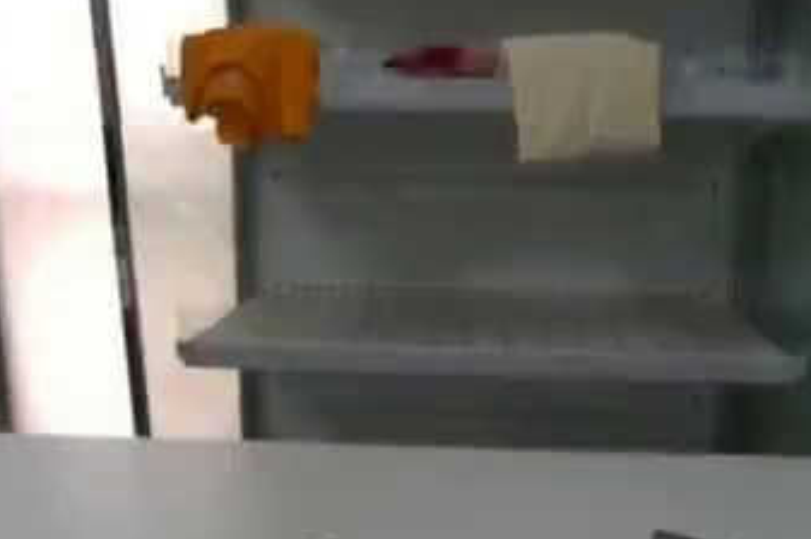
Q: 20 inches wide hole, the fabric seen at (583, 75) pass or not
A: yes
